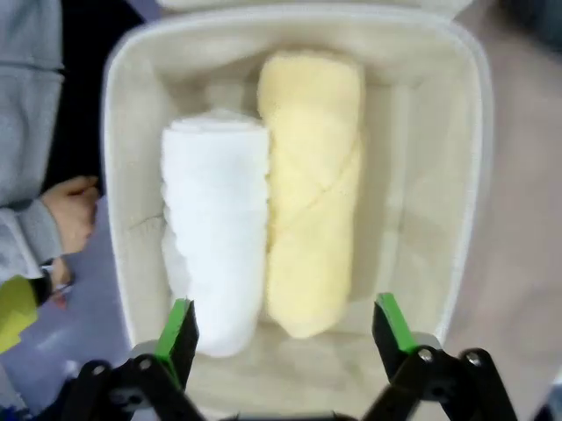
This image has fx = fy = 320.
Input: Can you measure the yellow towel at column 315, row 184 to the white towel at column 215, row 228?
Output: 78 millimetres or so.
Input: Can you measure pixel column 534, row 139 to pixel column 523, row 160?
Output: 27 millimetres or so.
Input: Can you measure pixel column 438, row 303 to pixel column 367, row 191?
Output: 137 millimetres or so.
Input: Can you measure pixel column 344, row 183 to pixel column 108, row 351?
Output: 1696 millimetres or so.
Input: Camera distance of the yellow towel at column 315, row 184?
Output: About 230 millimetres from the camera.
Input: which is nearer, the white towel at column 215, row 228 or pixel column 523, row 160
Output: The white towel at column 215, row 228 is closer.
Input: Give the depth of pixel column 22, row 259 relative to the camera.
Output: Looks like 284 millimetres.
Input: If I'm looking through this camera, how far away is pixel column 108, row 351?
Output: 1413 millimetres from the camera.
